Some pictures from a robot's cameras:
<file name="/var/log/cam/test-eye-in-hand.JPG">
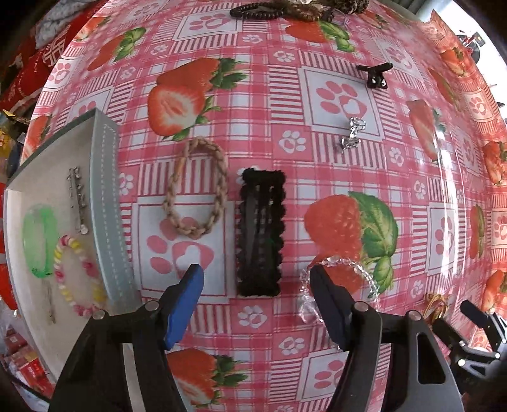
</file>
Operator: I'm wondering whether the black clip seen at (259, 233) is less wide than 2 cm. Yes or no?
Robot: No.
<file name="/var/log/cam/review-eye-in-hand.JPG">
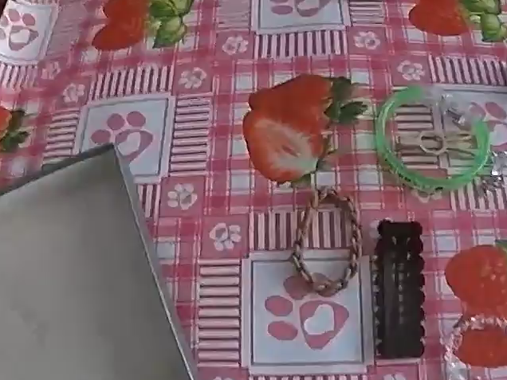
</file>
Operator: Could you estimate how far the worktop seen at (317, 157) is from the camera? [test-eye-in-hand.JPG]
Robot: About 13.1 cm.
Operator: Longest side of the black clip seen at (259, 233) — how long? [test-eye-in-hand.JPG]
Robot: About 8.1 cm.
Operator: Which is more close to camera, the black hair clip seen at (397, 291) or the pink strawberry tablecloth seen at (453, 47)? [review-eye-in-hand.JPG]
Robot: The black hair clip.
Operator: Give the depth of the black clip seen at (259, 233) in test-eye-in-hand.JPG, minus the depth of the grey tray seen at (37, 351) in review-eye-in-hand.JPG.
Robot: -15.7 cm.
